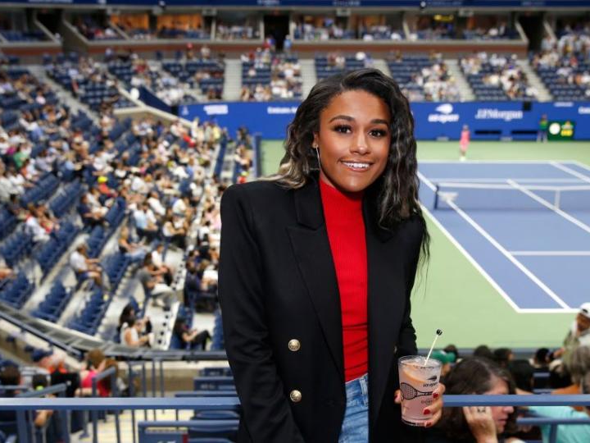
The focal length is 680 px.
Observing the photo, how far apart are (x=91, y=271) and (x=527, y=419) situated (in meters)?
10.0

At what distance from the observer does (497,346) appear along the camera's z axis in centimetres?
1159

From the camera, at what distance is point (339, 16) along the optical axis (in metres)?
44.3

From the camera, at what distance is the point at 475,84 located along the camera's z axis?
1471 inches

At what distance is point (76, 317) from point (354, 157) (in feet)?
31.6

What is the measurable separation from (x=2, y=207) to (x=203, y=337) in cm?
645

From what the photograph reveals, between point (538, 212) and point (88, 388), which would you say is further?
point (538, 212)

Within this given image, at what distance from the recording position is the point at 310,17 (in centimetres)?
4483

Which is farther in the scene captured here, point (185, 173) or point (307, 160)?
point (185, 173)

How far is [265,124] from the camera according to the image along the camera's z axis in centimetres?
3246

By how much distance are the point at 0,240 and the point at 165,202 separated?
14.9 feet

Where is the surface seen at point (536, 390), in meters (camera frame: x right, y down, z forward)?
(2.53, 1.76, 7.09)

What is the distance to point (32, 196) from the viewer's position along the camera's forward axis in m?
15.8

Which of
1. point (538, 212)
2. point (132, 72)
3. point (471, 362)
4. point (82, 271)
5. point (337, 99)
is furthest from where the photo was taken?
point (132, 72)

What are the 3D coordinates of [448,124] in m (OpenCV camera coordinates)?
(7.51, -4.75, 33.23)

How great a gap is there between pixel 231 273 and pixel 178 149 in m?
20.4

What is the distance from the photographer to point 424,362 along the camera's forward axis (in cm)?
242

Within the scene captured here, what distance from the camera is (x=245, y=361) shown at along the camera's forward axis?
2.38 m

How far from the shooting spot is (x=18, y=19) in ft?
131

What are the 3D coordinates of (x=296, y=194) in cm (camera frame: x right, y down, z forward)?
(0, -10, 252)

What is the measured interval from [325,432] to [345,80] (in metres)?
1.28

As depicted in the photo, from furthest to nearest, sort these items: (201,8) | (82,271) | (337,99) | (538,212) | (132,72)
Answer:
(201,8), (132,72), (538,212), (82,271), (337,99)

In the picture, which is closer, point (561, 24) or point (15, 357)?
point (15, 357)
